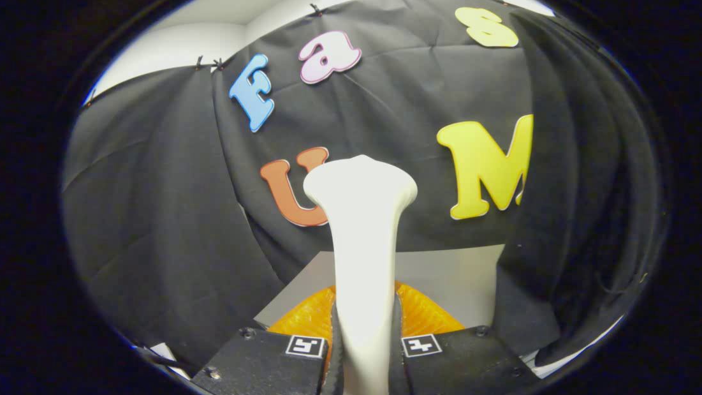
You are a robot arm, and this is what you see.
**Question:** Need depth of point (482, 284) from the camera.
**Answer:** 254 mm

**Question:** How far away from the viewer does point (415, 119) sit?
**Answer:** 491 mm

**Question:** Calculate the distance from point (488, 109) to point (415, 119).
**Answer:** 208 mm

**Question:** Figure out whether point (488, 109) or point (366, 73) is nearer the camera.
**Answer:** Point (488, 109)

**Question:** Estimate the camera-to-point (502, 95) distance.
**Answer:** 358 mm

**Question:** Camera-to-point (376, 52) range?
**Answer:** 448 mm

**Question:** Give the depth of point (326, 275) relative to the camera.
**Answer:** 399 mm

